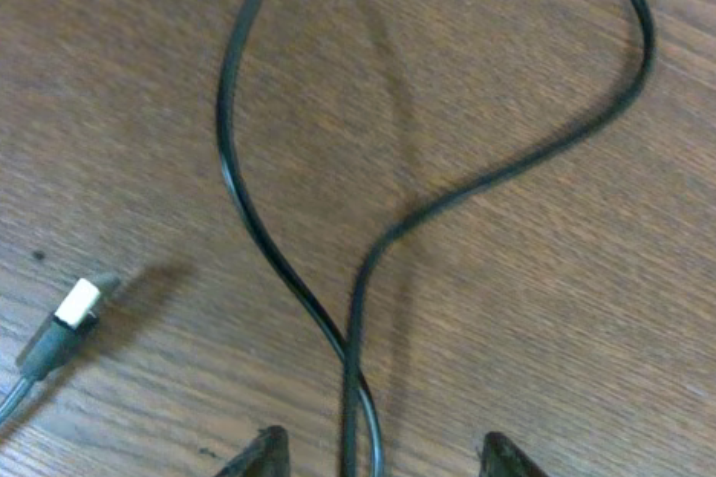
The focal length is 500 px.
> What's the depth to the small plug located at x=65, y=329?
12.7 cm
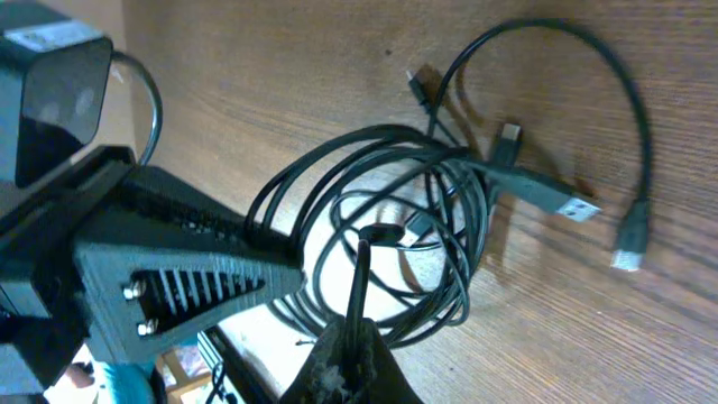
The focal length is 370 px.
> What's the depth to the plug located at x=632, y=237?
14.9 cm
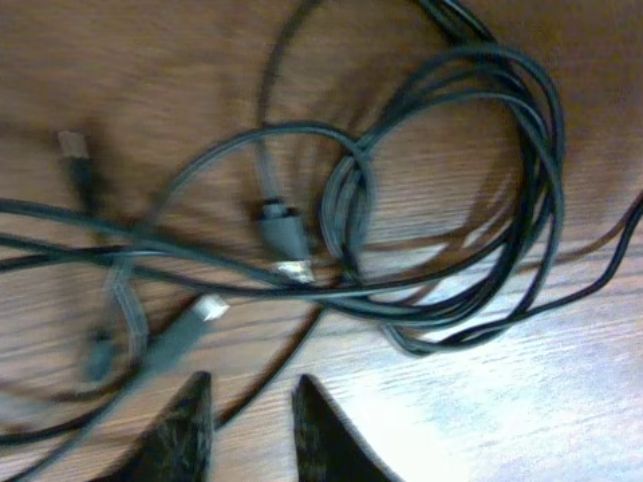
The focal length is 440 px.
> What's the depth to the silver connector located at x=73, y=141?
13.1 cm
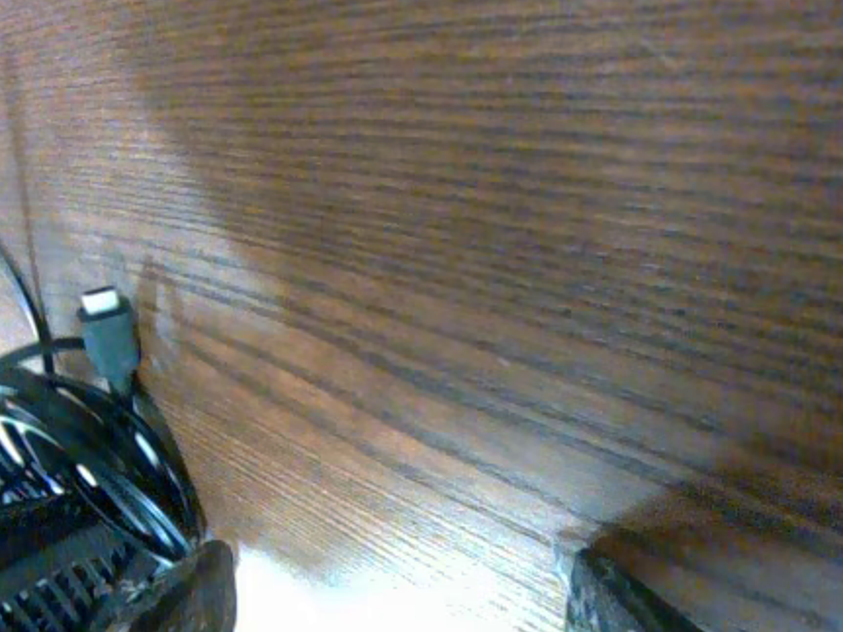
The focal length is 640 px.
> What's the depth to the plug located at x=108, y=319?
16.4 cm
